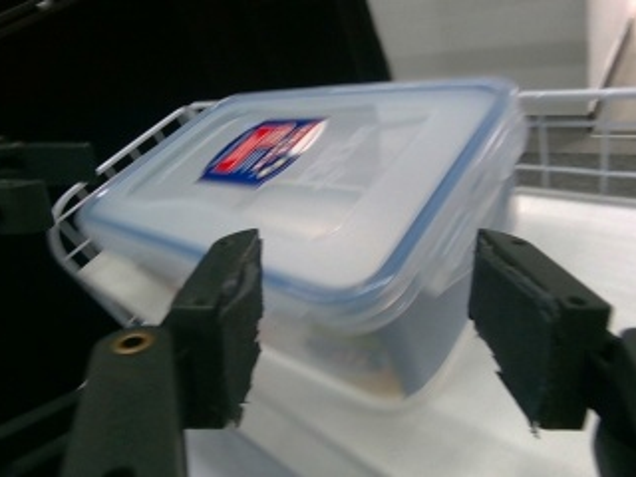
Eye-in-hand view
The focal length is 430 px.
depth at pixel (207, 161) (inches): 8.3
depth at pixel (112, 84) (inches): 44.7
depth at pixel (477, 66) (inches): 65.0
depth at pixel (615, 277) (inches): 6.4
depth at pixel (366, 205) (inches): 5.5
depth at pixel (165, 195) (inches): 7.9
